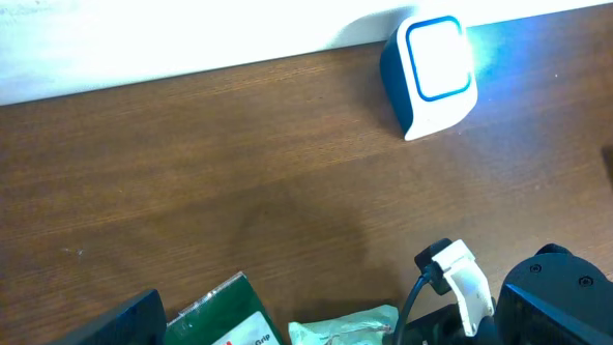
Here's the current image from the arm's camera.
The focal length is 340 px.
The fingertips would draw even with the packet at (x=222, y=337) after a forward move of 16.3 centimetres.
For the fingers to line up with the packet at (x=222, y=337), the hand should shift 11.0 centimetres to the left.
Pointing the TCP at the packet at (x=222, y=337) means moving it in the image down.
